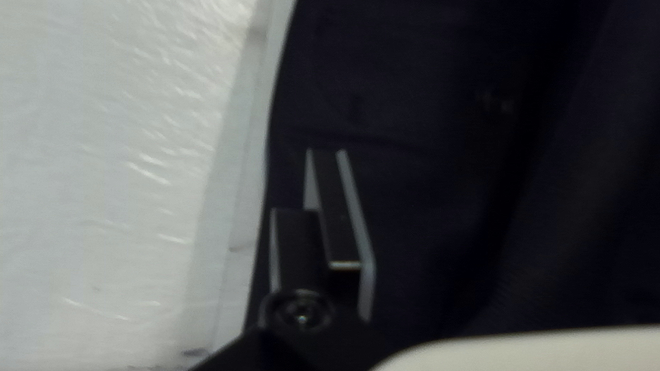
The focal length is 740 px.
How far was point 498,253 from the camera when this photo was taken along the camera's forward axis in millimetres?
224

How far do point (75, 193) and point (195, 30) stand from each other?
2.48 inches

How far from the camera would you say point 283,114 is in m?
0.224

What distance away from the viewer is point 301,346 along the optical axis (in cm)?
10.1

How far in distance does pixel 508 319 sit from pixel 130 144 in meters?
0.120

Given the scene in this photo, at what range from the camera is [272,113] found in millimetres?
232

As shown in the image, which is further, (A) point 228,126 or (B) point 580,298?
(A) point 228,126

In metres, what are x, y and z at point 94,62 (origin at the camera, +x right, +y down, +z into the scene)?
(-0.070, -0.037, 0.213)

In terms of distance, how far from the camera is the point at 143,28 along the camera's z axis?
22.0 cm

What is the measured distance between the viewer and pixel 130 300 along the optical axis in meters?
0.225

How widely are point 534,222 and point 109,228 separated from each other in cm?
12.3

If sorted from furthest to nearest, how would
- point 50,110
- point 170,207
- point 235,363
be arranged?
point 170,207 → point 50,110 → point 235,363

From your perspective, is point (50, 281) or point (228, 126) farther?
point (228, 126)

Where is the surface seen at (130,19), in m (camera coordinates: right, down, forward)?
(-0.060, -0.050, 0.217)

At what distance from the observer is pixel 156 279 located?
0.229 m

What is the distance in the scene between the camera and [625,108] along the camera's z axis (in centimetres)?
21.0

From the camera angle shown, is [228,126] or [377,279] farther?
[228,126]

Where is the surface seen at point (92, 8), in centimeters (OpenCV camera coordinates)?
(-7.0, -5.2, 21.1)

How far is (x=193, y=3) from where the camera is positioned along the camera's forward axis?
8.94 inches

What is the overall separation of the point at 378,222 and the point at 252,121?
0.056 m

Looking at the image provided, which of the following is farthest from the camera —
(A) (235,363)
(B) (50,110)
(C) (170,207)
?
(C) (170,207)

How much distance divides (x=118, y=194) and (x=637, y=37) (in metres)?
0.153

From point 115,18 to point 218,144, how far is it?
0.051 meters
